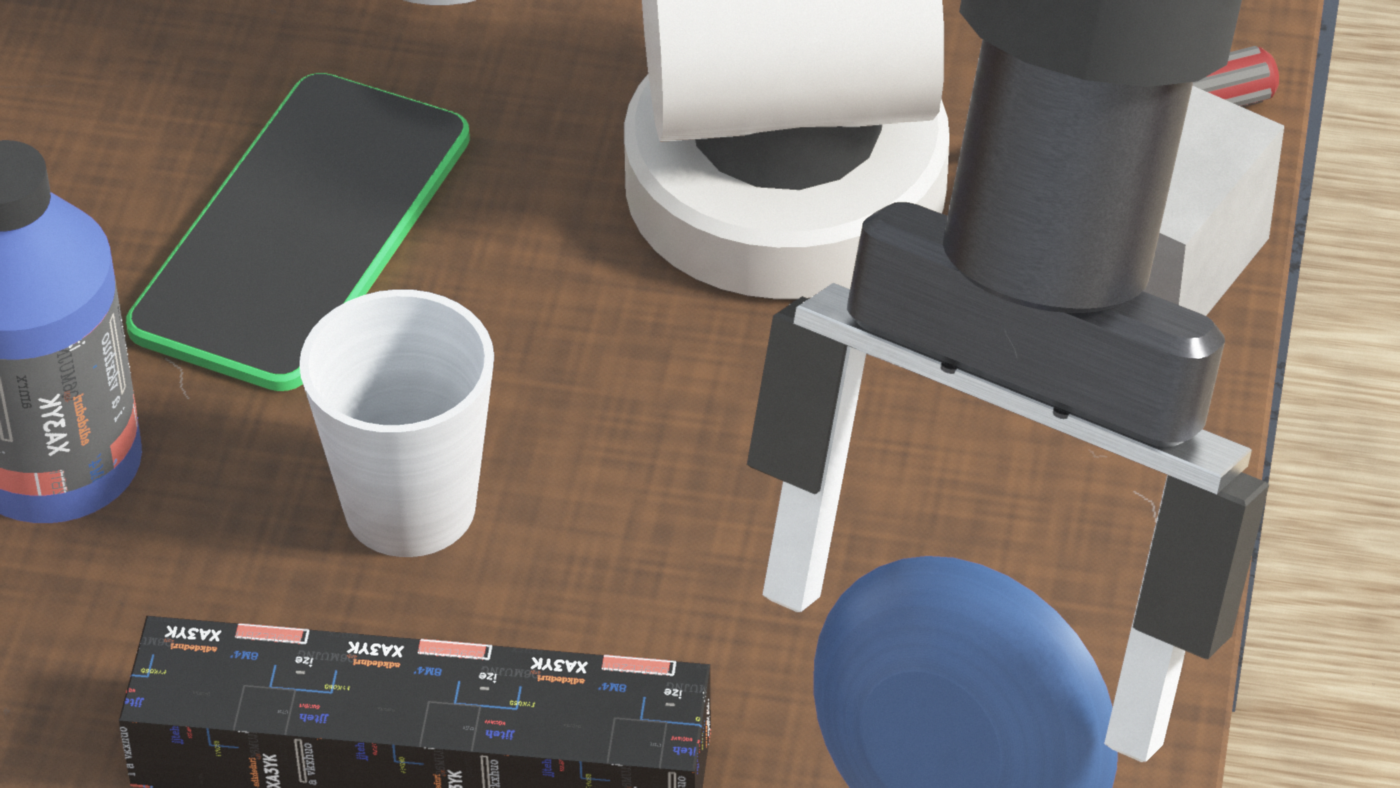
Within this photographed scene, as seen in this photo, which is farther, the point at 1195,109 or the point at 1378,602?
the point at 1378,602

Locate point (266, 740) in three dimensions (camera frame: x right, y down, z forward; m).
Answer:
(-0.141, 0.113, 1.338)

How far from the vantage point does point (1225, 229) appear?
148.2 centimetres

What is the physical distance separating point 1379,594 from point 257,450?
1.17 metres

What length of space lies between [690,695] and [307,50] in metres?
0.38

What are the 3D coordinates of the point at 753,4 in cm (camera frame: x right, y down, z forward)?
(1.9, -13.6, 143.6)

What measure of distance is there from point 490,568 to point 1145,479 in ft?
0.77

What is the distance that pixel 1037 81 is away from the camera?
1.04m

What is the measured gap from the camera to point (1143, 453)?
107.9 centimetres

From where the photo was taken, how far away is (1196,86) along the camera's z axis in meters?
1.56

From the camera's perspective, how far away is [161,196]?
1.55 metres

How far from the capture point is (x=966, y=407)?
4.847 feet

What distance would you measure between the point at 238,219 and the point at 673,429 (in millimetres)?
190

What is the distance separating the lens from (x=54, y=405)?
1.40 metres

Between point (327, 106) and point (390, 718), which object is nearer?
point (390, 718)

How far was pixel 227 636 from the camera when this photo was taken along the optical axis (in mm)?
1361

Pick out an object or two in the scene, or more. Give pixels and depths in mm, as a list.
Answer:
- box [403,713]: 1339 mm
